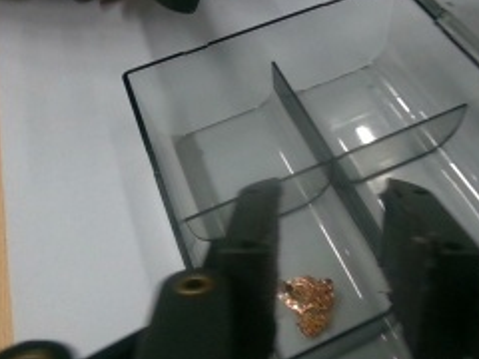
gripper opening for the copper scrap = 0.017 metres
